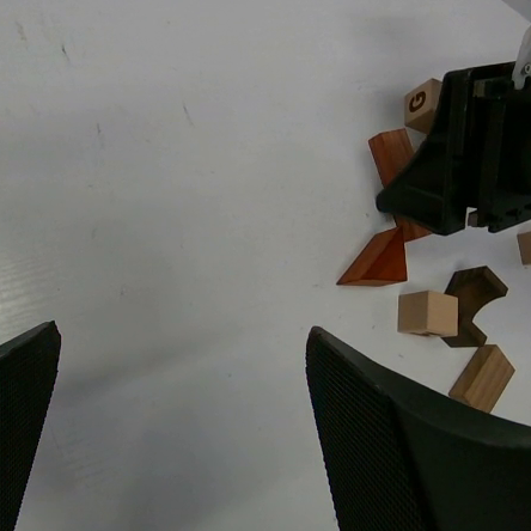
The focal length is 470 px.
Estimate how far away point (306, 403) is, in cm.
32.2
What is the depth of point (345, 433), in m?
0.109
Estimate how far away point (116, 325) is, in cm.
28.2
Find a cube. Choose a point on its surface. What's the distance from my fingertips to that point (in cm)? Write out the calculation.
Where the fingertips would meet: pixel (179, 333), depth ~ 14.9 cm
Cube: pixel (427, 311), depth ~ 33.8 cm
Ahead = object depth - fingertip depth = 33.8 - 14.9 = 18.9 cm
Right of the fingertips ~ 17.3 cm
Down from the fingertips ~ 0.7 cm
Straight-line distance = sqrt(ahead**2 + right**2 + down**2) = sqrt(18.9**2 + 17.3**2 + 0.7**2) = 25.6 cm
